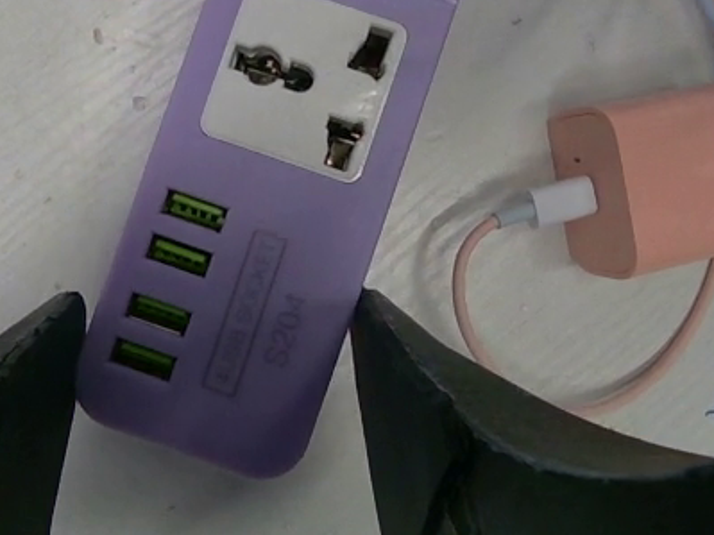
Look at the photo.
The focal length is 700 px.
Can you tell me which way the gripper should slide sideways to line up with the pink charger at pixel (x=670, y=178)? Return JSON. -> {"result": "right"}
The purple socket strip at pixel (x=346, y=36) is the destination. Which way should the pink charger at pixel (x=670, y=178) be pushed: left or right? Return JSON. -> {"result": "left"}
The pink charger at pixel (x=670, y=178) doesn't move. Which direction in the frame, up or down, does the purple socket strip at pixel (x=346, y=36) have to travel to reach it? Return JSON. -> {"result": "down"}
